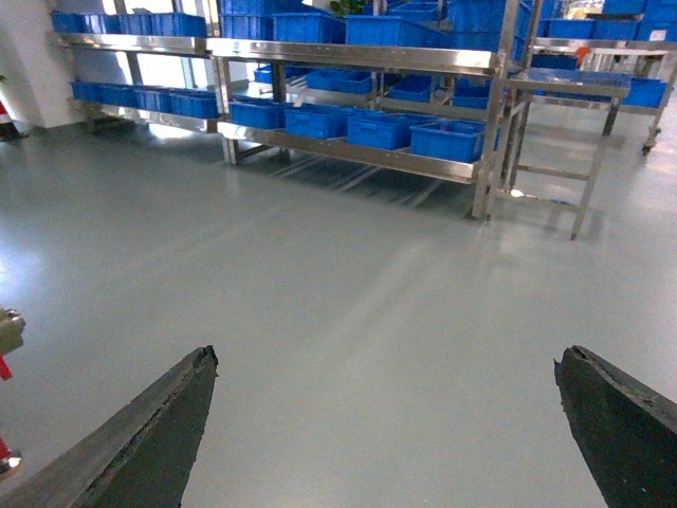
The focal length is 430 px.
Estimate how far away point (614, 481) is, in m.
0.082
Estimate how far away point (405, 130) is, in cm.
256.7
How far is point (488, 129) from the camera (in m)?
2.231
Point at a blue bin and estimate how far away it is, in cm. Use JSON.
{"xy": [236, 25], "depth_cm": 266.2}
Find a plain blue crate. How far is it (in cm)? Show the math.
Pixel: (457, 140)
Endpoints: (412, 133), (483, 144)
Size in the image = √((483 - 412)² + (144 - 133)²) = 72 px
Actual size ≈ 40.1 cm
Distance = focal length × actual size / size in the image = 430 × 40.1 / 72 = 239.5 cm
